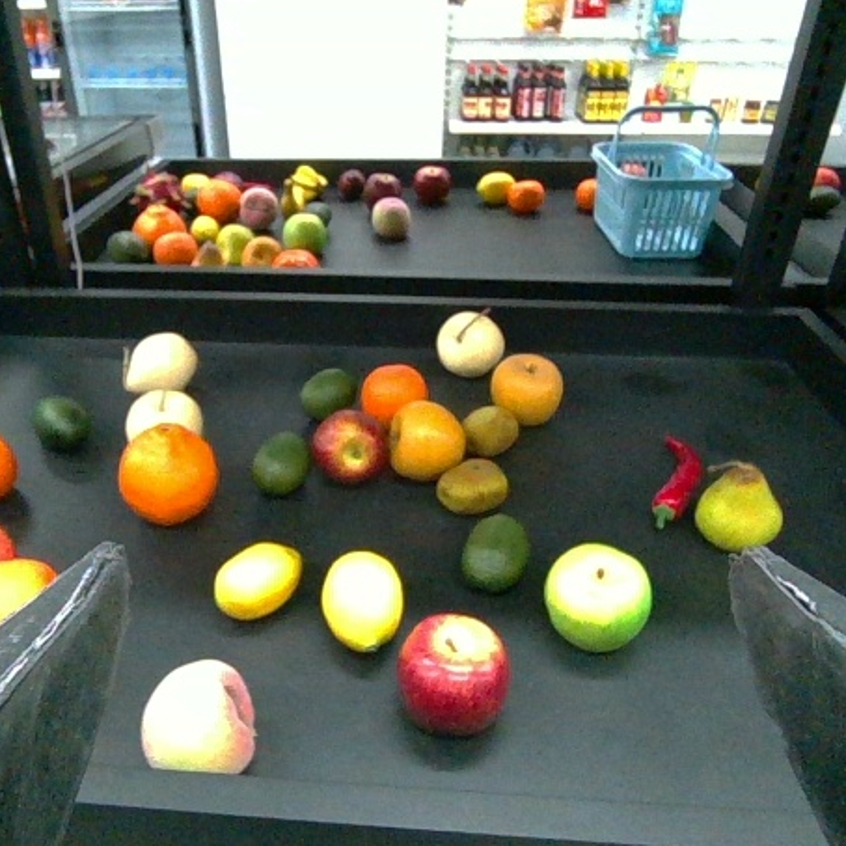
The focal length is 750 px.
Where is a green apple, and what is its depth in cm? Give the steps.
Pixel: (599, 597)
Endpoints: (559, 557), (636, 634)
Size in pixels = √((636 - 559)² + (634 - 557)²) = 109 px
Real size ≈ 8.3 cm
Distance = focal length · real size / size in pixels = 750 · 8.3 / 109 = 57.1 cm
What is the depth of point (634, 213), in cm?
135.4
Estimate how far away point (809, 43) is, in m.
0.863
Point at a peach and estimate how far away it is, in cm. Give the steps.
Pixel: (200, 716)
Endpoints: (142, 717), (254, 717)
Size in pixels = 254 - 142 = 112 px
Real size ≈ 7.5 cm
Distance = focal length · real size / size in pixels = 750 · 7.5 / 112 = 50.2 cm
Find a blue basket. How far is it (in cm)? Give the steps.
Pixel: (660, 196)
Endpoints: (600, 185), (734, 180)
Size in pixels = √((734 - 600)² + (185 - 180)²) = 134 px
Real size ≈ 24.2 cm
Distance = focal length · real size / size in pixels = 750 · 24.2 / 134 = 135.4 cm
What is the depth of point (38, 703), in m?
0.078
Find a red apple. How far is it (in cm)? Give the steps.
Pixel: (451, 669)
Endpoints: (453, 614), (453, 735)
Size in pixels = 735 - 614 = 121 px
Real size ≈ 8.3 cm
Distance = focal length · real size / size in pixels = 750 · 8.3 / 121 = 51.4 cm
